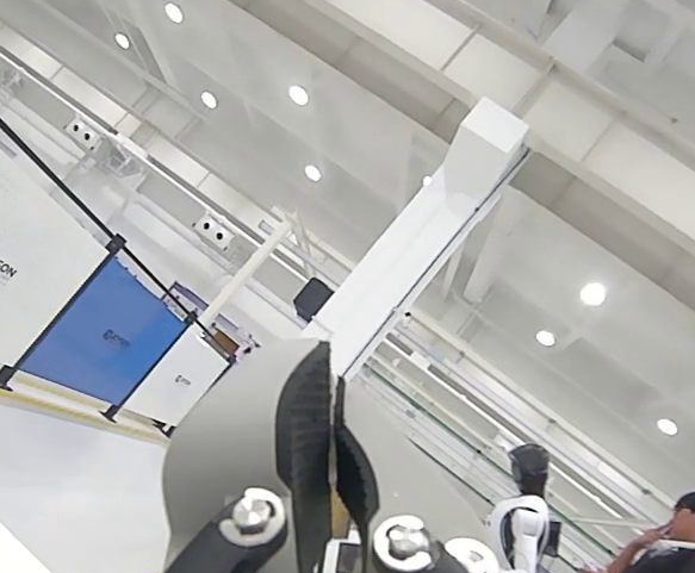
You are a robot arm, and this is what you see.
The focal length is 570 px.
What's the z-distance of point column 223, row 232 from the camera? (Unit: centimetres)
It's about 756.1cm away.
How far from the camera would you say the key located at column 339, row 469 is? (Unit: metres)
It's 0.133m away.
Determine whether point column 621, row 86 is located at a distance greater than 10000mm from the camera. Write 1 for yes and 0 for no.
0
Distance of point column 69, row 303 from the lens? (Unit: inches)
Around 144.9in.
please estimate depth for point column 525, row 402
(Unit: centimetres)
About 746.1cm from the camera.
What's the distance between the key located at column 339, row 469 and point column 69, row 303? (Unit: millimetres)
approx 3971mm
